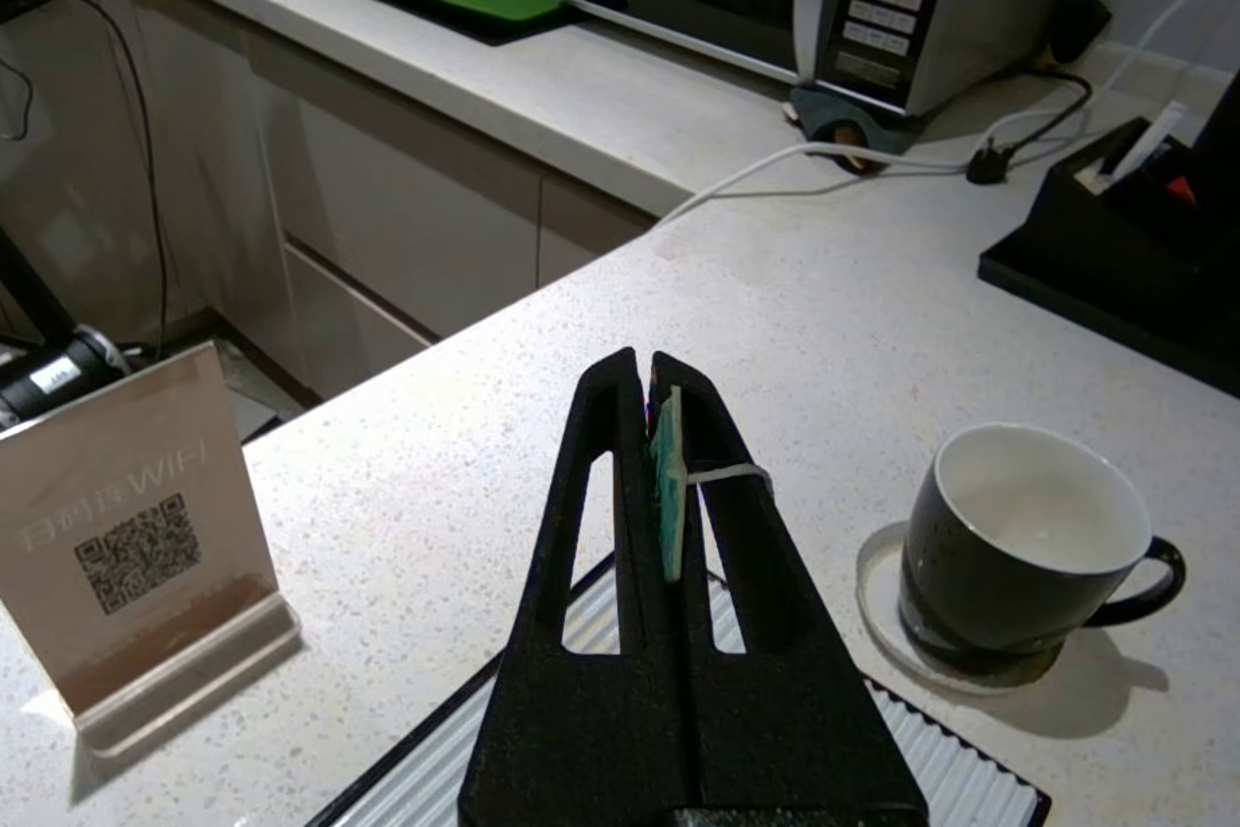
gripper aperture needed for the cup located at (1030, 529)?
4.3 inches

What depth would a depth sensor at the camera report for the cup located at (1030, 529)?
16.5 inches

